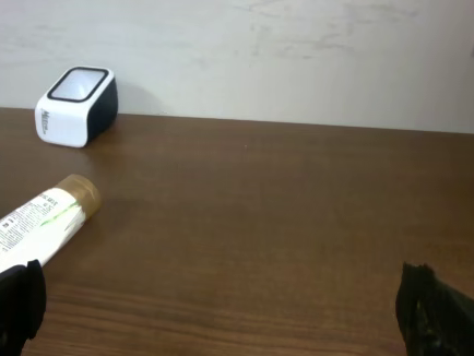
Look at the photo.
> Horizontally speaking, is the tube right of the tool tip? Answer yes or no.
No
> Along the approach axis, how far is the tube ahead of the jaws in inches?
Roughly 7.0 in
